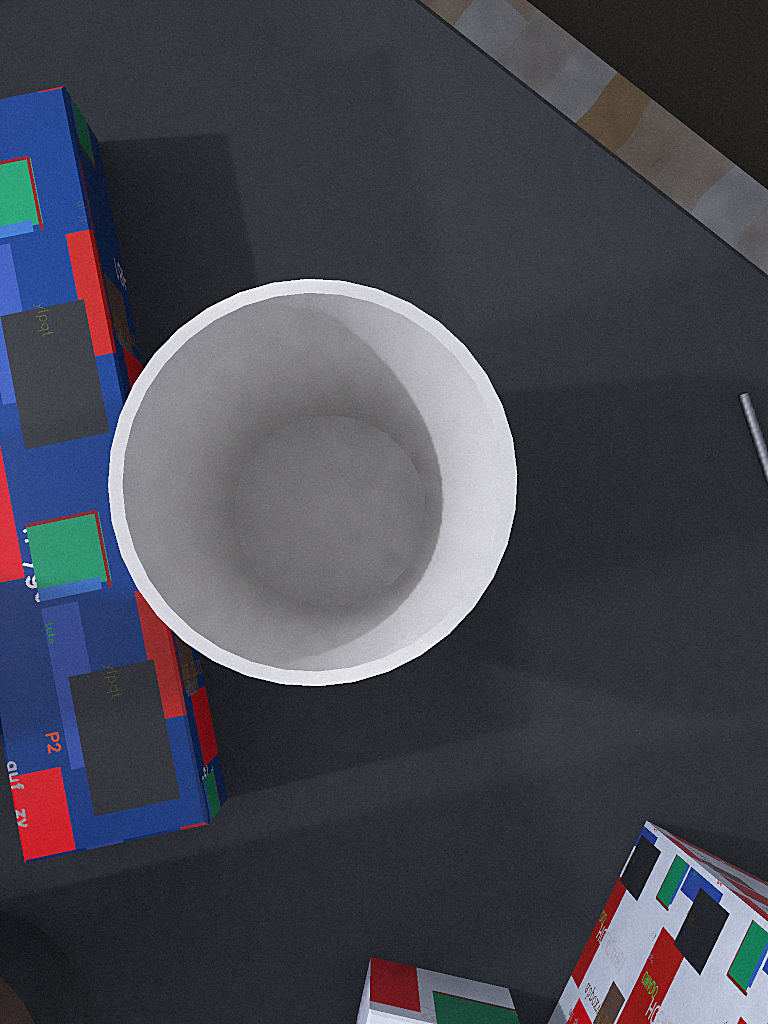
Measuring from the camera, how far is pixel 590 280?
348 millimetres

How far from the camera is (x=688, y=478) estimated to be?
344mm

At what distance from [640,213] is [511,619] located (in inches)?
4.89

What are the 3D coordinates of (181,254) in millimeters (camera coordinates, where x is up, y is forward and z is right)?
(75, 348, -59)

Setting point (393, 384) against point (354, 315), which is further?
point (393, 384)

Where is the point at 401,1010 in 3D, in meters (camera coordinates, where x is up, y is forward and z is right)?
(-0.123, 0.295, 0.004)

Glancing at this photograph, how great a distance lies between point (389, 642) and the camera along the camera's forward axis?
0.261 metres

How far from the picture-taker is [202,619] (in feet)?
0.854

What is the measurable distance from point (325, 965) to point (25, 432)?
0.549 feet

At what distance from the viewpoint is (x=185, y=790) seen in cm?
29.9

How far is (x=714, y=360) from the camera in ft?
1.138

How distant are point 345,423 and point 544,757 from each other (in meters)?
0.110

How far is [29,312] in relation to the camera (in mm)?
307

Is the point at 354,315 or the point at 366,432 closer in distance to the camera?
the point at 354,315

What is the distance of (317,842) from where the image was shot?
13.25 inches

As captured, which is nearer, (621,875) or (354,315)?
(354,315)

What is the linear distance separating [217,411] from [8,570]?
67 millimetres
